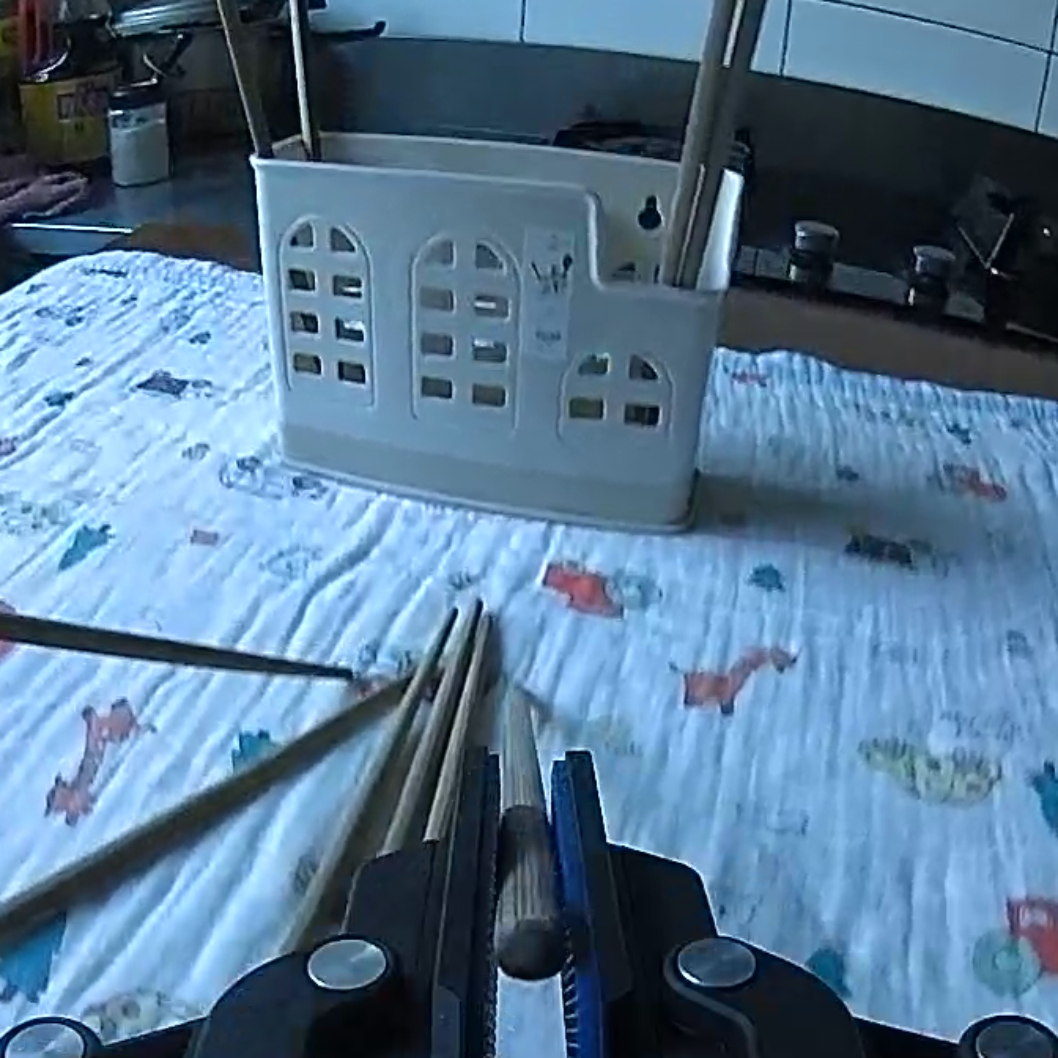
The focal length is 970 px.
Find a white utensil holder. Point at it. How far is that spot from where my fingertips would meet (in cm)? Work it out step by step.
Where the fingertips would meet: pixel (519, 804), depth: about 12.9 cm
White utensil holder: pixel (476, 328), depth: about 37.4 cm
Forward = object depth - fingertip depth = 37.4 - 12.9 = 24.5 cm
Right of the fingertips: about -1.5 cm
Down from the fingertips: about -11.8 cm
Distance = sqrt(forward^2 + right^2 + down^2) = sqrt(24.5^2 + (-1.5)^2 + (-11.8)^2) = 27.2 cm
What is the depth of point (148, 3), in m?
1.00
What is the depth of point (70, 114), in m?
0.91
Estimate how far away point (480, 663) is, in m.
0.33
